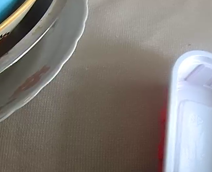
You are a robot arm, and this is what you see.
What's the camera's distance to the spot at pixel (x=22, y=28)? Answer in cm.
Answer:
I'd say 11.9 centimetres.
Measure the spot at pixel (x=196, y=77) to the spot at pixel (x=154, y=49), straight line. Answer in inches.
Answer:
My estimate is 1.9 inches.
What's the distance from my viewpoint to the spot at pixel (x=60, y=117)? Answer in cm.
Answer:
I'd say 16.3 centimetres.
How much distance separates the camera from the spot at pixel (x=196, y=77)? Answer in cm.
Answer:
The spot at pixel (x=196, y=77) sits about 17.6 centimetres away.
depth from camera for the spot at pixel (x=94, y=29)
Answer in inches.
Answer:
The spot at pixel (x=94, y=29) sits about 8.2 inches away.
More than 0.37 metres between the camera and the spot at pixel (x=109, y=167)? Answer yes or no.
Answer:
no
